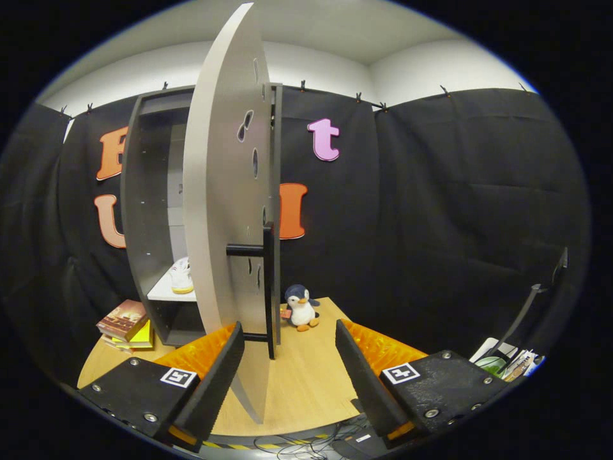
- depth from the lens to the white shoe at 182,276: 43.4 centimetres
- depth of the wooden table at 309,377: 47.6 centimetres
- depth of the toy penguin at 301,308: 76.4 centimetres
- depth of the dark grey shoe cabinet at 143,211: 42.4 centimetres
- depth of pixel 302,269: 101.7 centimetres
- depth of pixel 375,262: 116.3 centimetres
